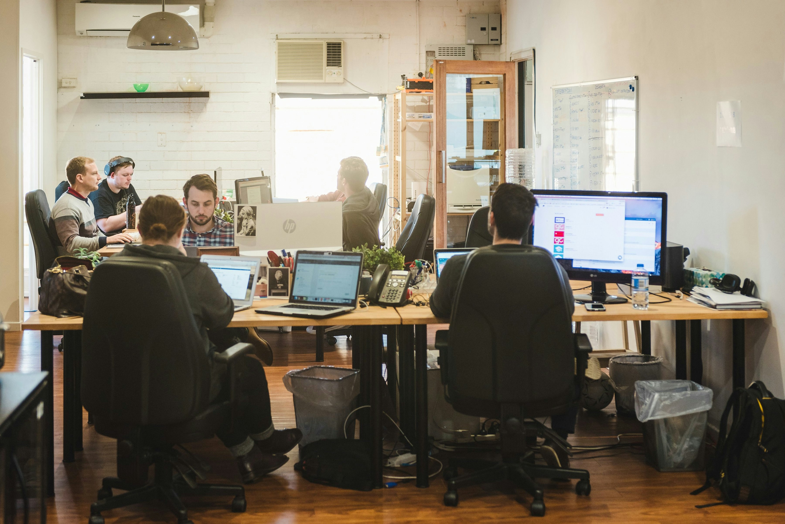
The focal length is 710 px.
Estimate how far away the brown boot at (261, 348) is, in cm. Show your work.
Edges: (248, 327), (271, 365)
True size parallel to the image plane ≈ 21.5 cm
Size in pixels = √((271 - 248)² + (365 - 327)²) = 44 px
Depth = focal length × true size / size in pixels = 710 × 21.5 / 44 = 346.9 cm
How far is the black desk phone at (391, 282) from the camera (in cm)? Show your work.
Edges: (386, 264), (375, 303)
True size parallel to the image plane ≈ 16.9 cm
Size in pixels = √((386 - 375)² + (303 - 264)²) = 41 px
Depth = focal length × true size / size in pixels = 710 × 16.9 / 41 = 292.7 cm
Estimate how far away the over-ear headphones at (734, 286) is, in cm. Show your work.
Edges: (709, 280), (756, 288)
True size parallel to the image plane ≈ 19.6 cm
Size in pixels = √((756 - 709)² + (288 - 280)²) = 48 px
Depth = focal length × true size / size in pixels = 710 × 19.6 / 48 = 289.9 cm
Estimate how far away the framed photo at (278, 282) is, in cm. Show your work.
Edges: (278, 267), (278, 297)
True size parallel to the image plane ≈ 13.5 cm
Size in pixels = 297 - 267 = 30 px
Depth = focal length × true size / size in pixels = 710 × 13.5 / 30 = 319.5 cm
